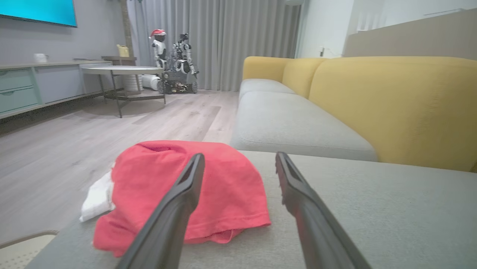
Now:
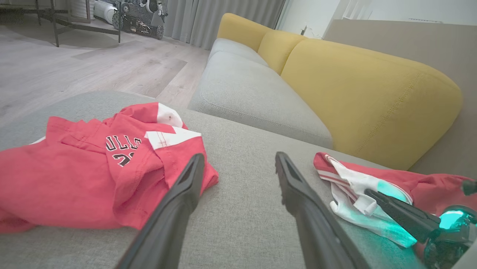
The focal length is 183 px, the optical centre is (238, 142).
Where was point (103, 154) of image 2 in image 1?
hidden
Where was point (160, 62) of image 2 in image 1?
[199, 112]
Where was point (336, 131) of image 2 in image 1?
[377, 141]
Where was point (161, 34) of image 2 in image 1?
[196, 89]
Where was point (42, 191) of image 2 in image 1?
hidden
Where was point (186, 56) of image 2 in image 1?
[219, 102]
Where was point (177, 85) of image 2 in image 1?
[216, 128]
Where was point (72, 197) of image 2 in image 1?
hidden
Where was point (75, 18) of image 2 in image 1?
[130, 92]
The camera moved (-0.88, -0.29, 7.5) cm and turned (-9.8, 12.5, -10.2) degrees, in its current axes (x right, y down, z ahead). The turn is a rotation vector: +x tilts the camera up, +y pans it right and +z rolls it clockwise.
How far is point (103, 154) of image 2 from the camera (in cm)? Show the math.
In image 1: hidden, so can't triangulate
Estimated depth: about 18.4 cm
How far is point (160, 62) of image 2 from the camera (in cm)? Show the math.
In image 1: (199, 112)
Lens distortion: small
Corrected for the turn = (199, 112) rotated by (9.8, -12.5, 10.2) degrees = (161, 64)
Shift in y = 64 - 62 = 2 px, too small to triangulate
Estimated depth: about 185.6 cm
